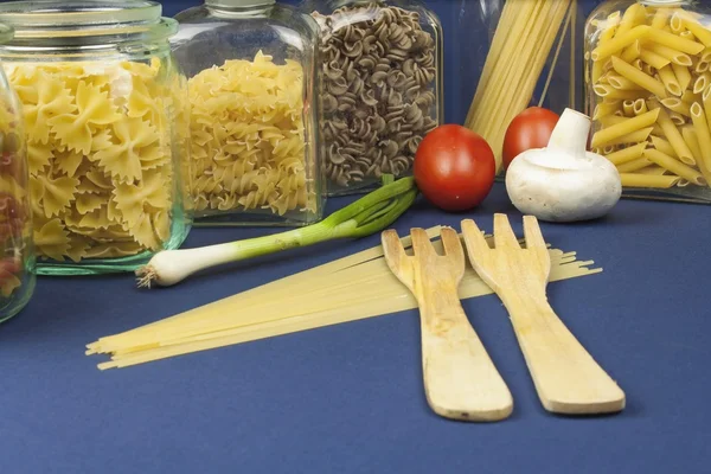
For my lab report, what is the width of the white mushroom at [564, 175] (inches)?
about 2.6 inches
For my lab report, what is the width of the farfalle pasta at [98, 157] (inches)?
about 4.2 inches
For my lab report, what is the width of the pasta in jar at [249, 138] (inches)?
about 3.5 inches
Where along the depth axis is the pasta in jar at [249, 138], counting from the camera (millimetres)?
about 1080 millimetres
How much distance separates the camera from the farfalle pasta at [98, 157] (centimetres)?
about 98.1 centimetres
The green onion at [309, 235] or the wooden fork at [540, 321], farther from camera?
the green onion
